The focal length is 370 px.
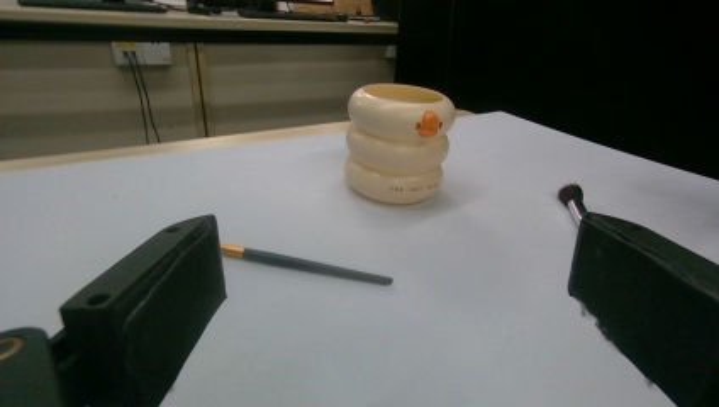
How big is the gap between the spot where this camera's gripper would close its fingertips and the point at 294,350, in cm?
12.7

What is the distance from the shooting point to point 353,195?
14.61 inches

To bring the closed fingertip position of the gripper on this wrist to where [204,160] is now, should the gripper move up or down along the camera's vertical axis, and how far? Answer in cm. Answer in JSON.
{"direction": "up", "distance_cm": 5.7}

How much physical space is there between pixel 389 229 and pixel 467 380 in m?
0.148

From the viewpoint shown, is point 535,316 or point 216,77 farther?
point 216,77

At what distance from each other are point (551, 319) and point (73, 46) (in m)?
1.490

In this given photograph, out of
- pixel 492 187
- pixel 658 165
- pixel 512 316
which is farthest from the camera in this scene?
pixel 658 165

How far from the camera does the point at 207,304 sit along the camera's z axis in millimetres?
83

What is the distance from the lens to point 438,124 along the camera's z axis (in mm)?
320

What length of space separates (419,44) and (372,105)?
126.3 centimetres

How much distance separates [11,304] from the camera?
21.7 centimetres

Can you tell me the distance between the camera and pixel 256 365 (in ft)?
0.640

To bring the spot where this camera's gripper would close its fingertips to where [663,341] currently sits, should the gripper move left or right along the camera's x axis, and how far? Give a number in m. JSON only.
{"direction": "right", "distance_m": 0.047}

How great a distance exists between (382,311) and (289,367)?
0.069m

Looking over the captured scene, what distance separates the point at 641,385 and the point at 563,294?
7.1 cm

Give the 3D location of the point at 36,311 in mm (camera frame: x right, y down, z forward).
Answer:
(-190, 63, 215)

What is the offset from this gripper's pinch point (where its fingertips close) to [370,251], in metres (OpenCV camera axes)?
(-0.001, 0.030, 0.178)

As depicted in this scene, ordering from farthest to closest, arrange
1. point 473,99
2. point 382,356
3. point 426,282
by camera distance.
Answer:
point 473,99
point 426,282
point 382,356

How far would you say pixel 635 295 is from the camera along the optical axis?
2.88 inches

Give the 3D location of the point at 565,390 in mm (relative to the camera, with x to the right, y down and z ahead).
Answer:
(110, 100, 195)

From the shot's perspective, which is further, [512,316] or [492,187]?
[492,187]

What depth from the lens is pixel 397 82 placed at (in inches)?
58.63

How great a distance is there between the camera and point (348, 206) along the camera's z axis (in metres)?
0.352

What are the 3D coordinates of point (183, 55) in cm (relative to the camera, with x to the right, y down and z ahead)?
(-65.1, -55.1, 135.1)

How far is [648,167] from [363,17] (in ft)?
6.062

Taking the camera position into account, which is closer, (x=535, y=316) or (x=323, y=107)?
(x=535, y=316)

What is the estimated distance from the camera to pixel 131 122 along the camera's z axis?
132.9 centimetres
